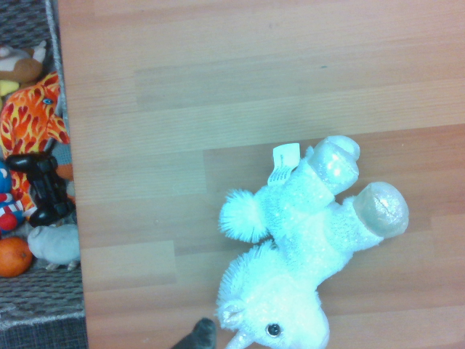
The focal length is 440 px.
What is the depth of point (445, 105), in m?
0.440
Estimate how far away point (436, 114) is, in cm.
44.0
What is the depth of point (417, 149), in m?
0.439
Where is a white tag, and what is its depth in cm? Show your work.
Pixel: (283, 162)
Opposite edges: (281, 182), (288, 144)
Size in pixels = √((288 − 281)² + (182 − 144)²) = 39 px
Actual size ≈ 3.8 cm
Depth = focal length × actual size / size in pixels = 440 × 3.8 / 39 = 42.9 cm
